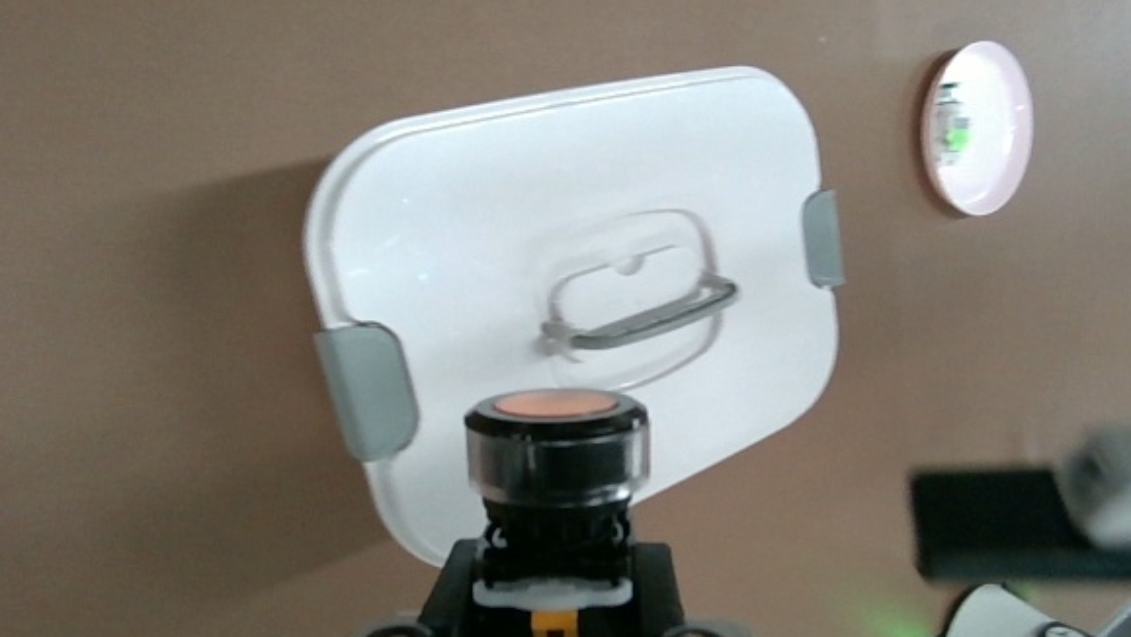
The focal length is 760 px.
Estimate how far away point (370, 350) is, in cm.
35.2
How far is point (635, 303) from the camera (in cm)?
43.4
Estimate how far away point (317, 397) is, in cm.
49.2
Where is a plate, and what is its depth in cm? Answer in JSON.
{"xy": [977, 106], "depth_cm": 81.6}
